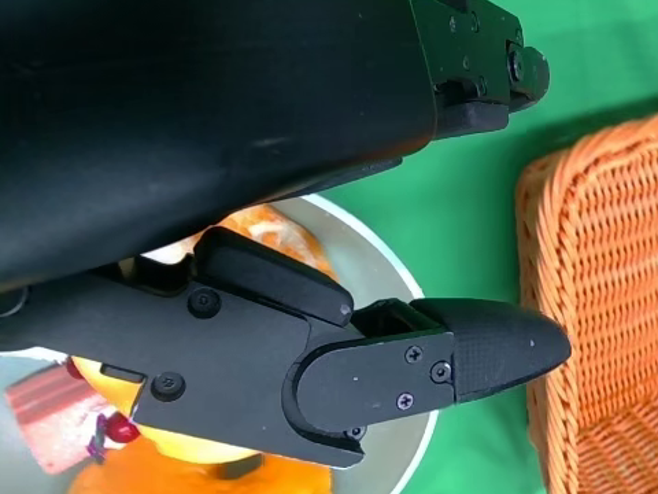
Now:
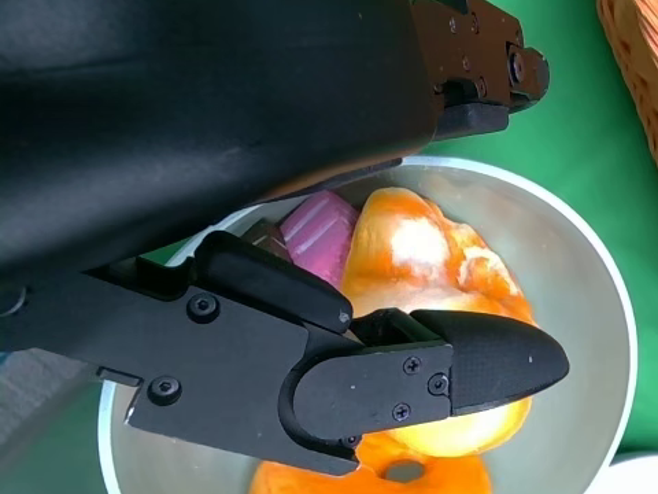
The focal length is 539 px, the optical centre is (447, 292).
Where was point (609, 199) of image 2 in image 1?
hidden
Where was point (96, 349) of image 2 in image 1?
on the gripper
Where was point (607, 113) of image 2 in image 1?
[495, 271]
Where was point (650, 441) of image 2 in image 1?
out of view
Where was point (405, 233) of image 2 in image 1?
hidden
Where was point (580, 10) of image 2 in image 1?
[501, 186]
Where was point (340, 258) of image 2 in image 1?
hidden
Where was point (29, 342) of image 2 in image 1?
on the gripper
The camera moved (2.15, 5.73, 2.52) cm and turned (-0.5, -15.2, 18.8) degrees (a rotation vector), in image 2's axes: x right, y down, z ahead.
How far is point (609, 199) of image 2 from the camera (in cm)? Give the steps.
Same point in image 1: hidden, so can't triangulate
Depth by eye: about 30.4 cm
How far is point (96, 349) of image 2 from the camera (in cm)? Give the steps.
Same point in image 1: it moves with the camera, so can't triangulate
Depth by eye: about 8.8 cm
